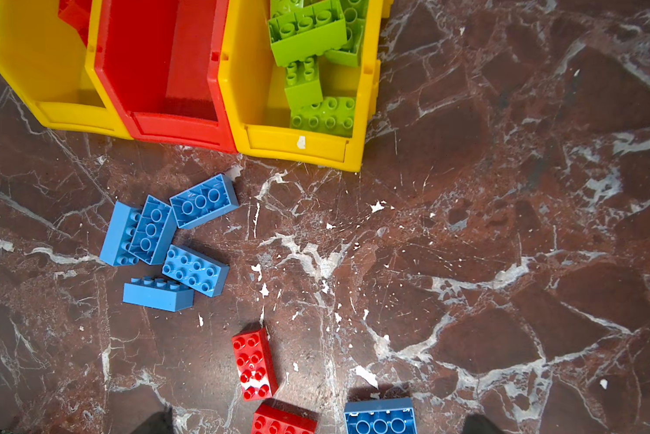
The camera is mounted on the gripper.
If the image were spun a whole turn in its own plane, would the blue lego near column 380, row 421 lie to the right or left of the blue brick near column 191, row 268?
right
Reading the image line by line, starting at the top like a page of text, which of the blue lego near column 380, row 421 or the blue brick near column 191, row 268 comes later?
the blue lego
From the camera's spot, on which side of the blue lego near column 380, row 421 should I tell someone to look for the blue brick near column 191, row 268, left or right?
left
